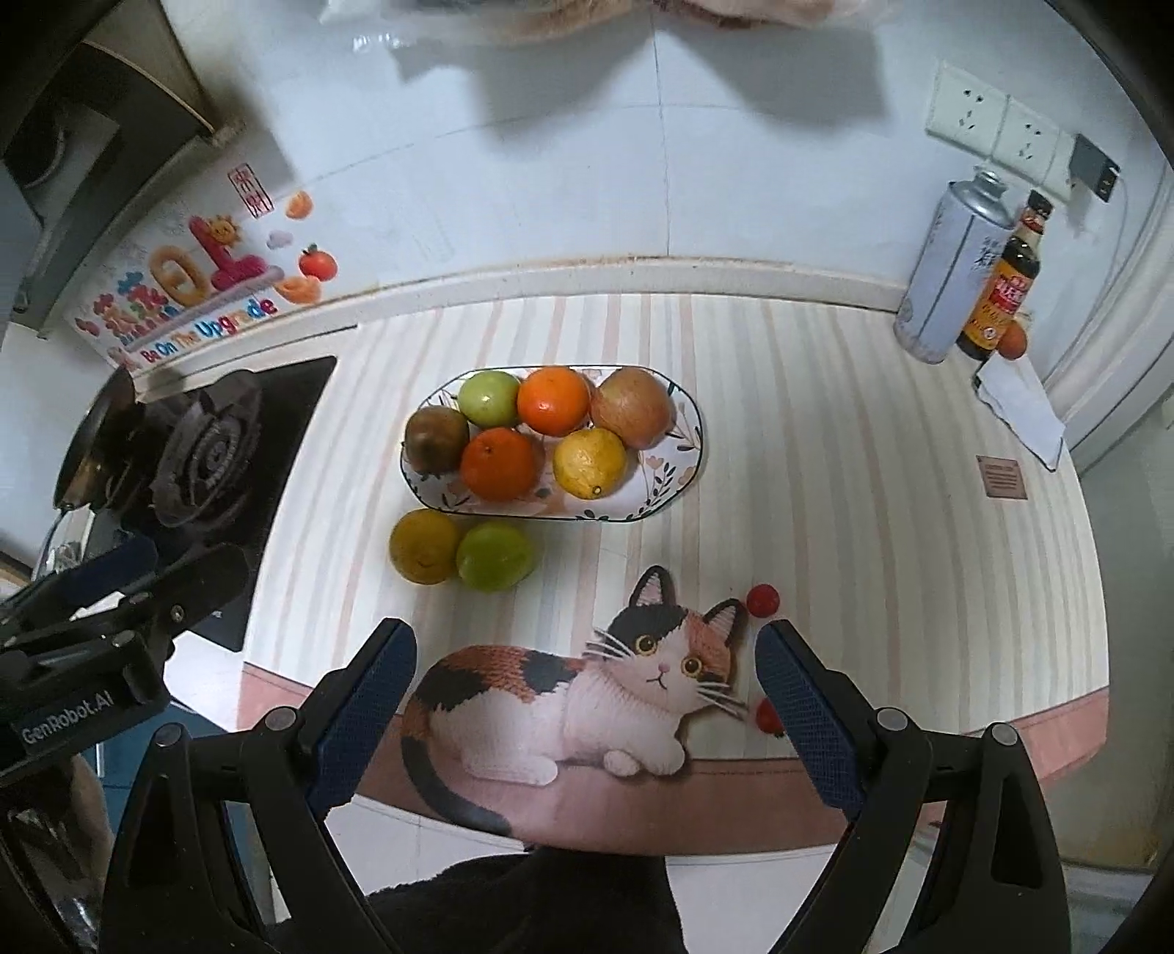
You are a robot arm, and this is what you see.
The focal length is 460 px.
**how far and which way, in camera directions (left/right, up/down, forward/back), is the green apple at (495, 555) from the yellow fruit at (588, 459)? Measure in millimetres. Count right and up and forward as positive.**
-70, -72, -4

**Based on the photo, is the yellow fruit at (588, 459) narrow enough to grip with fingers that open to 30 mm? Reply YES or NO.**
NO

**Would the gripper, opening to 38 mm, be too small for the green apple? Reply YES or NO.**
YES

